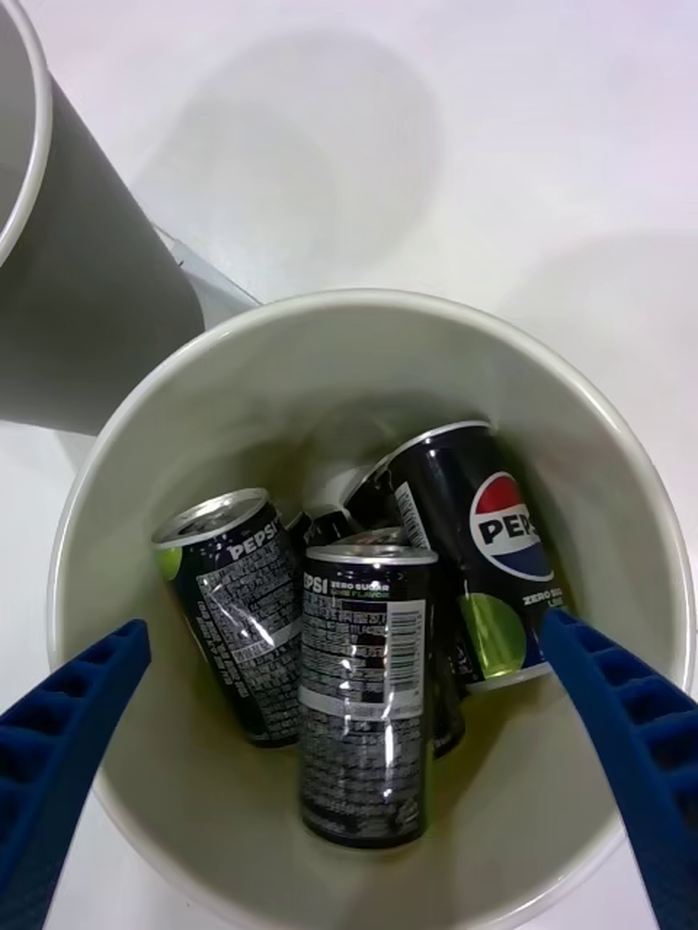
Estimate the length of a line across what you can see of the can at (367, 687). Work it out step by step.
Physical size ≈ 4.9 cm
Edges: (300, 684), (431, 691)
Size in pixels = sqrt((431 - 300)^2 + (691 - 684)^2) = 131 px
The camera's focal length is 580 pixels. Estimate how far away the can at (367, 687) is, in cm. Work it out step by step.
Depth = focal length * physical size / size in pixels = 580 * 4.9 / 131 = 21.7 cm
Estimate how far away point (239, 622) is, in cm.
23.0
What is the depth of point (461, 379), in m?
0.249
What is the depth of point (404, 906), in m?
0.182
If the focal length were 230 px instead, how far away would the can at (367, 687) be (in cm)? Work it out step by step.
Depth = focal length * physical size / size in pixels = 230 * 4.9 / 131 = 8.6 cm
